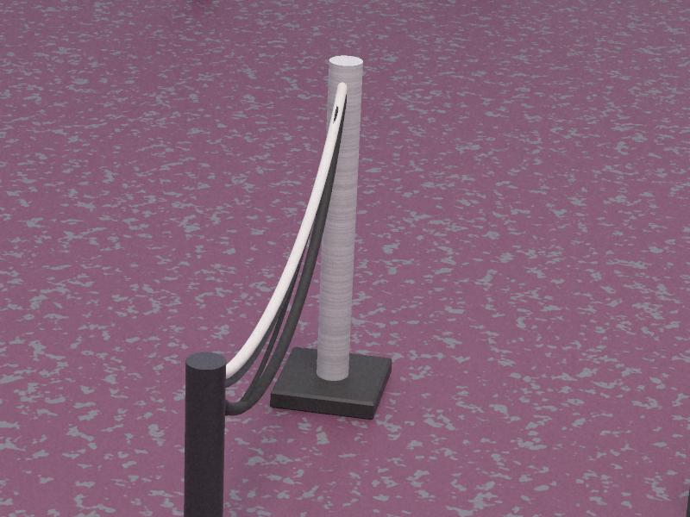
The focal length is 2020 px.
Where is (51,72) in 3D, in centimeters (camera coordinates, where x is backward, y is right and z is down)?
(-226.3, -32.8, -20.8)

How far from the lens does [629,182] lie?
201.8 centimetres

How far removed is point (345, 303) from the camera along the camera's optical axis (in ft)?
5.01

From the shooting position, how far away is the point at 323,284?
59.98 inches

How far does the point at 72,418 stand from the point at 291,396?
0.540 ft

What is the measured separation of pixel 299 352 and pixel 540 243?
35.5 cm

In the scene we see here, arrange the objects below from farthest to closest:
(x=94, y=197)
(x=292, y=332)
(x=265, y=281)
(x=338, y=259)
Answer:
(x=94, y=197)
(x=265, y=281)
(x=338, y=259)
(x=292, y=332)

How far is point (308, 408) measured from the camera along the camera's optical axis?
1529mm

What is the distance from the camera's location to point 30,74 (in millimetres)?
2254

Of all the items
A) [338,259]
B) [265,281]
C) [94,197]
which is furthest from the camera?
[94,197]

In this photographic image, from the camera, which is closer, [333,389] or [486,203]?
[333,389]

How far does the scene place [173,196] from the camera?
1.93 meters

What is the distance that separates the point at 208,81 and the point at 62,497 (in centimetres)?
93.3

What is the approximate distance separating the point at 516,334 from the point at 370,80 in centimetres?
67.4

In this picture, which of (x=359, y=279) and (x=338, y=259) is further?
(x=359, y=279)

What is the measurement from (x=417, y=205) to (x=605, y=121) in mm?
343

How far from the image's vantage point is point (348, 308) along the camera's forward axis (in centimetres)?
153.1

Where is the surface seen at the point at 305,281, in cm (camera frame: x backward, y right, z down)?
(-138.9, -2.7, 1.6)

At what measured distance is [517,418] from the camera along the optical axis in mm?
1537

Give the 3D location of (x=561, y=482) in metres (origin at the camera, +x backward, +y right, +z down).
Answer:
(-1.449, 0.155, 0.160)

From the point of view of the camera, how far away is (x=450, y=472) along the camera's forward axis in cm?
145.5

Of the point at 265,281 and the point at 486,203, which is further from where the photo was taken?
the point at 486,203

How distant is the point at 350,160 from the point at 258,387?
0.27 m
